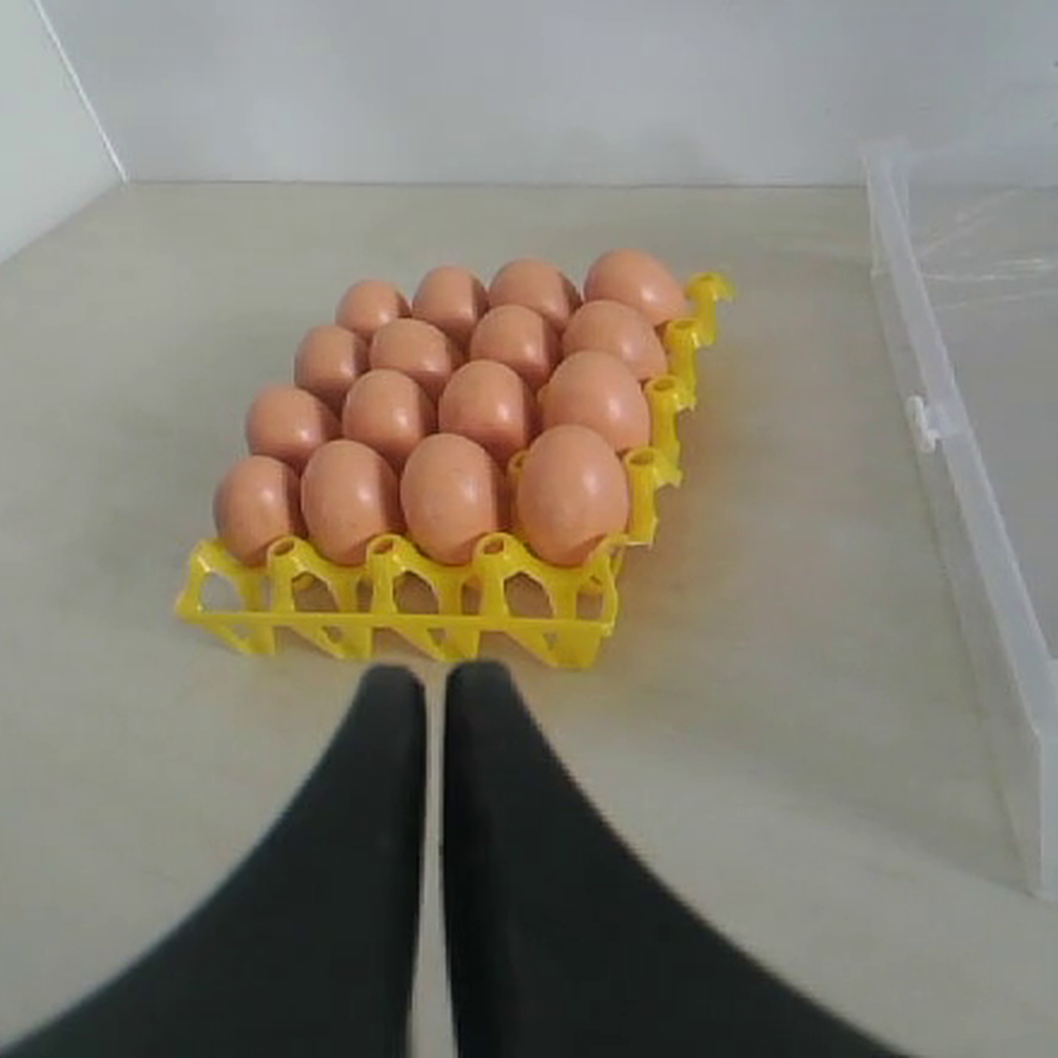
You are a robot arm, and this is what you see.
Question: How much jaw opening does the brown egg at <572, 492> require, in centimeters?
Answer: It measures about 4.7 centimeters.

